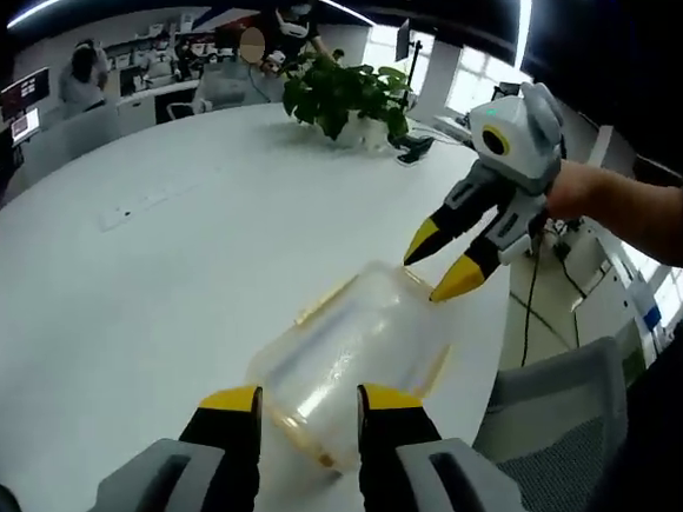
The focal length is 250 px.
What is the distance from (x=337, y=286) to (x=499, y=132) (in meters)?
0.240

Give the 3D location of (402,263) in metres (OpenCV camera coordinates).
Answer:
(0.090, 0.010, 0.366)

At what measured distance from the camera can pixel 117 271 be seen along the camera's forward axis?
22.6 centimetres

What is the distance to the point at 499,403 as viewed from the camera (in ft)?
0.778

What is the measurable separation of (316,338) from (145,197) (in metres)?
0.396

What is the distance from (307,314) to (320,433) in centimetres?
12.5

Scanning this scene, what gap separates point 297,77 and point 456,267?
0.633 metres

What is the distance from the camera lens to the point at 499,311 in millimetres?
344

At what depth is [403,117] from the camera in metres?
0.610

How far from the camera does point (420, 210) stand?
1.667ft

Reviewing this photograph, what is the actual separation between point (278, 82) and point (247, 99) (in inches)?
8.05

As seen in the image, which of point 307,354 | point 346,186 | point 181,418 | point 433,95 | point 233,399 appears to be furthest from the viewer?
point 433,95

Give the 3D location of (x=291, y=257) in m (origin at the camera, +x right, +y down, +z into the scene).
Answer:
(-0.065, 0.001, 0.319)

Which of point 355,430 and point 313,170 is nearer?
point 355,430

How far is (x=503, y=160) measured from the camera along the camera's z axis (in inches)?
6.36

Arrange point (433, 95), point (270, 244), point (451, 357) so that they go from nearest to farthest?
point (451, 357) → point (270, 244) → point (433, 95)

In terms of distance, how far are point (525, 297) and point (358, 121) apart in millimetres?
2153

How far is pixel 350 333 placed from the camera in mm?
258

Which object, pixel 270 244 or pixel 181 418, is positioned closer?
pixel 181 418

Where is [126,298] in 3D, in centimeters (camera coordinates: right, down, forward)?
(-24.8, 4.6, 20.7)

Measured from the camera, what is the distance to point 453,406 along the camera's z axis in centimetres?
21.7

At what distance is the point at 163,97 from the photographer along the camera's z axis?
5.686ft
